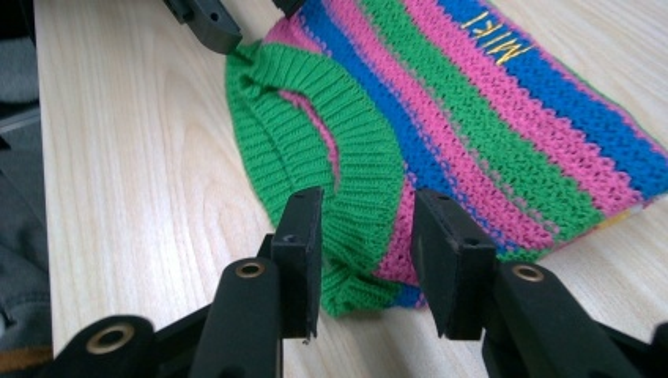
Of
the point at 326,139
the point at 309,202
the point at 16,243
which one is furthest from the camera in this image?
the point at 16,243

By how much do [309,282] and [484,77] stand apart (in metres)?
0.098

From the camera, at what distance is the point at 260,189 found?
0.138m

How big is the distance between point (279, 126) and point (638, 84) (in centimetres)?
16.3

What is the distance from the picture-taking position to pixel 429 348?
110mm

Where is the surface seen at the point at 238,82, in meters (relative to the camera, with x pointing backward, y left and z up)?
(-0.166, 0.046, 0.052)

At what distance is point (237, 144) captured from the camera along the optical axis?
15.7cm

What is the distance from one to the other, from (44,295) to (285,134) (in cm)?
21.1

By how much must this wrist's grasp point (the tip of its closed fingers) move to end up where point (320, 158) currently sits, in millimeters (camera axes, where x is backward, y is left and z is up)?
(-18, 14, 20)

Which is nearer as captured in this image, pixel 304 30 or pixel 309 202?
pixel 309 202

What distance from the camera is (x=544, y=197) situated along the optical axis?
9.4 cm

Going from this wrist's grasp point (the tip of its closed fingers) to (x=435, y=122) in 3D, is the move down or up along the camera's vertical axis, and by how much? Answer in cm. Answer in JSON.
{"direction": "up", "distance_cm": 3.3}

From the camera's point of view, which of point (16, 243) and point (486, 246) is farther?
point (16, 243)

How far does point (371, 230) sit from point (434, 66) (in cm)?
8.1

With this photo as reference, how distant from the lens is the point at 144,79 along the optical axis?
0.183 metres

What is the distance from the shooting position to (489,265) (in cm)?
6.8

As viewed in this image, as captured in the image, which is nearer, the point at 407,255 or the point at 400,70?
the point at 407,255

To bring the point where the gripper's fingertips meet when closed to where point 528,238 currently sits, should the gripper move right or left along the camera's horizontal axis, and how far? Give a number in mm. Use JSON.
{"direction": "right", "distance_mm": 44}

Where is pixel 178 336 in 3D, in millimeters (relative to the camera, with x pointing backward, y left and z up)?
(-62, 28, -27)

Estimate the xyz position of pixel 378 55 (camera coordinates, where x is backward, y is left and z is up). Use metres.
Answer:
(-0.154, -0.021, 0.061)

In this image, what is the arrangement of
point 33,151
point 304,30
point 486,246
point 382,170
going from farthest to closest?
1. point 33,151
2. point 304,30
3. point 382,170
4. point 486,246

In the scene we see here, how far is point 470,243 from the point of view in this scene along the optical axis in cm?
7.0

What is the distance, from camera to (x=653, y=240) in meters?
0.121

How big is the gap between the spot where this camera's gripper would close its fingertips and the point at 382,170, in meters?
0.016

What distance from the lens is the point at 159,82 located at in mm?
181

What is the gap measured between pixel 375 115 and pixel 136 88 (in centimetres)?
13.2

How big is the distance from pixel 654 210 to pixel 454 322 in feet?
0.362
